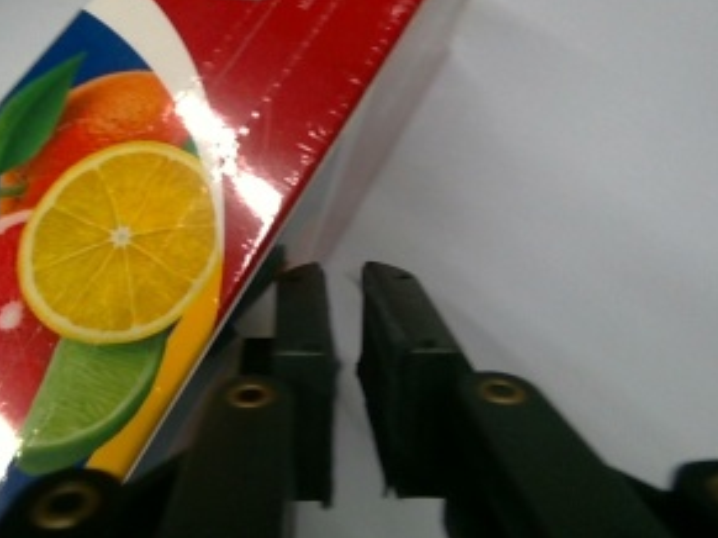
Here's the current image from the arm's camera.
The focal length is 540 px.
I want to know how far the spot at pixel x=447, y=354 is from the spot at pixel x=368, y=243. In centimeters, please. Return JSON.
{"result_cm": 7.1}
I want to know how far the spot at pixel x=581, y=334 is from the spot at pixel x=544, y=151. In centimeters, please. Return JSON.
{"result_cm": 5.2}
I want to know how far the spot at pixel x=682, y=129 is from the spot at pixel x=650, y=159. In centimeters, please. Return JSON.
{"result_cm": 1.5}
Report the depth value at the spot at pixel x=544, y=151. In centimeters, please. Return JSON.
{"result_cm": 15.6}
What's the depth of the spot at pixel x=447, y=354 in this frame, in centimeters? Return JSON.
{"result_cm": 7.4}
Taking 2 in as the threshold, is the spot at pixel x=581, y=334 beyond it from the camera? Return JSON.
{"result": true}
